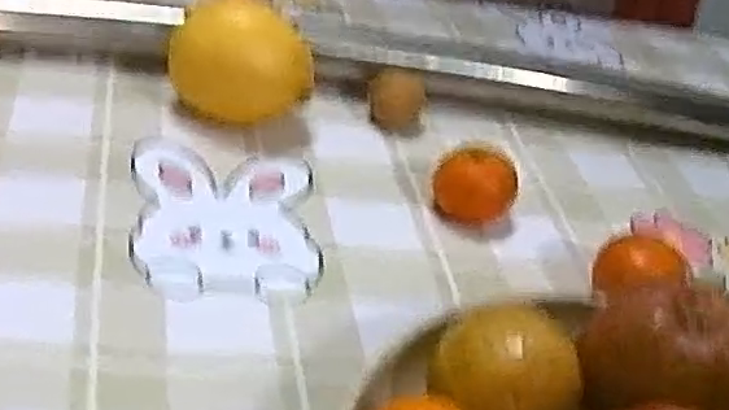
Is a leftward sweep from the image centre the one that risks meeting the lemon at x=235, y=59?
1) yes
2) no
1
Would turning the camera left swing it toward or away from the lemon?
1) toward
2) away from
1
